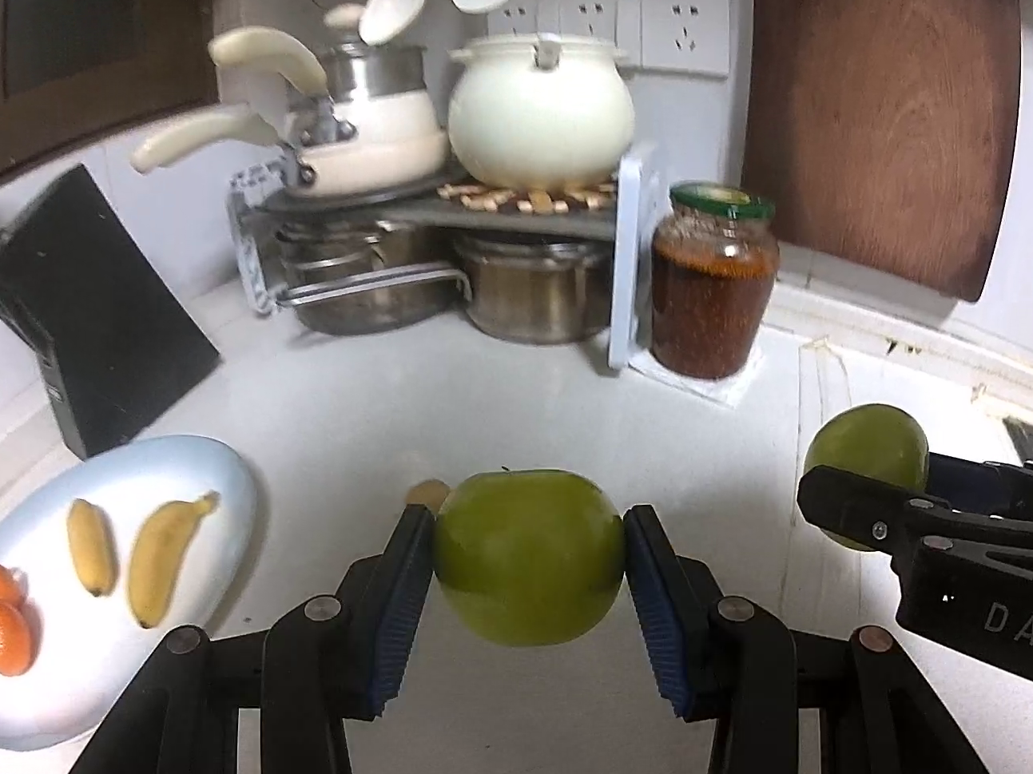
Where along the depth axis is the pale blue plate, counting from the camera? Answer in millimetres. Just the number.

275

In the real world, how wide is the green apple? Answer in millimetres. Just the number.

43

Which object lies further away from the lens, the green apple or the wooden cutting board?

wooden cutting board

For the log: distance between the wooden cutting board at (886, 81) and the pale blue plate at (207, 473)? Answer in millimetres. Just the number.

609

